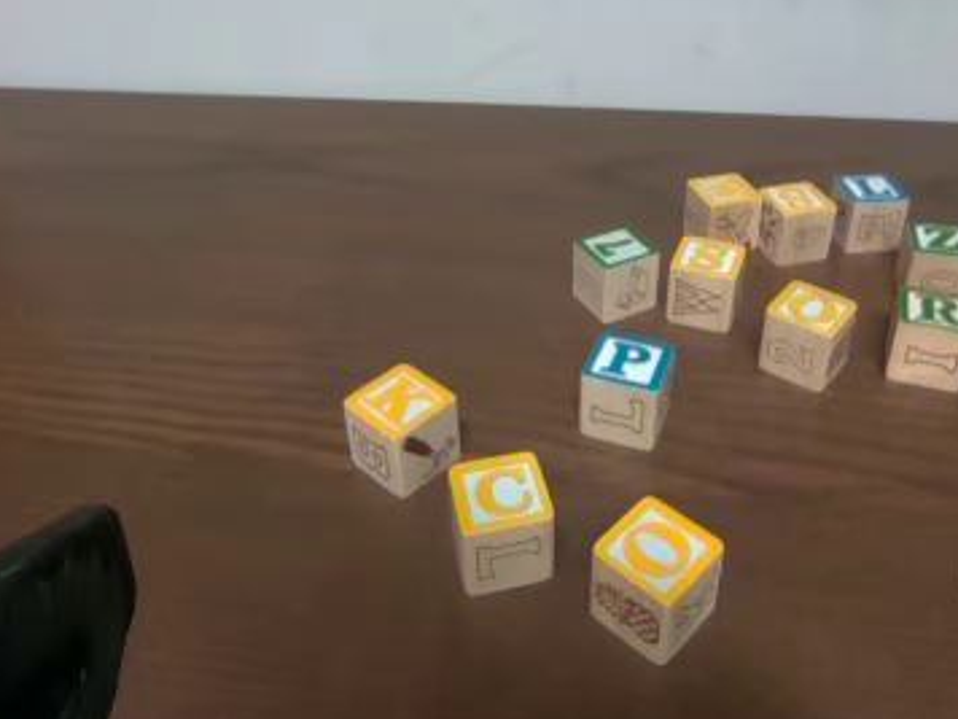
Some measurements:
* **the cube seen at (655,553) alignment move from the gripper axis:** Right: 3.3 centimeters, down: 12.3 centimeters.
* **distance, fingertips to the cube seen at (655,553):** 17.7 centimeters.
